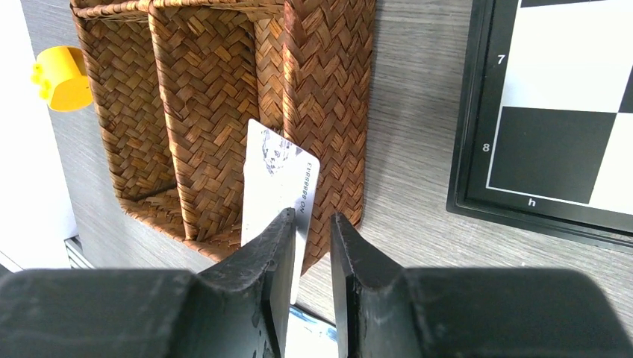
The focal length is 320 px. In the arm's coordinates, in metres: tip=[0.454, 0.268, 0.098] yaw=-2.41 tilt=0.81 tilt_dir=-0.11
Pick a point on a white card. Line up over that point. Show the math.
White card: at (282, 167)
Going straight down, the gripper lands at: (311, 216)
Gap right in the picture ≈ -0.017 m
Gap up in the picture ≈ 0.021 m
Picture right, in the arm's axes = (cos(yaw), sin(yaw)) = (cos(-2.41), sin(-2.41)) = (-0.744, -0.668)
Picture up, in the arm's axes = (-sin(yaw), cos(yaw)) = (0.668, -0.744)
Move = gap right * picture right + gap up * picture up = -0.017 * (-0.744, -0.668) + 0.021 * (0.668, -0.744) = (0.027, -0.004) m
New position = tip + move = (0.454, 0.268) + (0.027, -0.004) = (0.481, 0.264) m
Length of the move = sqrt(0.027^2 + (-0.004)^2) = 0.027 m
Already lined up (within 0.02 m)? 0.027 >= 0.02, so no
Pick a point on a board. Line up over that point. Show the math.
Board: at (541, 171)
Going straight down, the gripper lands at: (311, 216)
Gap right in the picture ≈ 0.084 m
Gap up in the picture ≈ 0.026 m
Picture right, in the arm's axes = (cos(yaw), sin(yaw)) = (cos(-2.41), sin(-2.41)) = (-0.744, -0.668)
Picture up, in the arm's axes = (-sin(yaw), cos(yaw)) = (0.668, -0.744)
Move = gap right * picture right + gap up * picture up = 0.084 * (-0.744, -0.668) + 0.026 * (0.668, -0.744) = (-0.045, -0.075) m
New position = tip + move = (0.454, 0.268) + (-0.045, -0.075) = (0.409, 0.193) m
Length of the move = sqrt((-0.045)^2 + (-0.075)^2) = 0.087 m
Already lined up (within 0.02 m)? 0.087 >= 0.02, so no
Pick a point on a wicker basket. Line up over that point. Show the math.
Wicker basket: at (201, 65)
Going straight down, the gripper lands at: (311, 216)
Gap right in the picture ≈ -0.104 m
Gap up in the picture ≈ 0.069 m
Picture right, in the arm's axes = (cos(yaw), sin(yaw)) = (cos(-2.41), sin(-2.41)) = (-0.744, -0.668)
Picture up, in the arm's axes = (-sin(yaw), cos(yaw)) = (0.668, -0.744)
Move = gap right * picture right + gap up * picture up = -0.104 * (-0.744, -0.668) + 0.069 * (0.668, -0.744) = (0.123, 0.018) m
New position = tip + move = (0.454, 0.268) + (0.123, 0.018) = (0.577, 0.286) m
Length of the move = sqrt(0.123^2 + 0.018^2) = 0.124 m
Already lined up (within 0.02 m)? 0.124 >= 0.02, so no
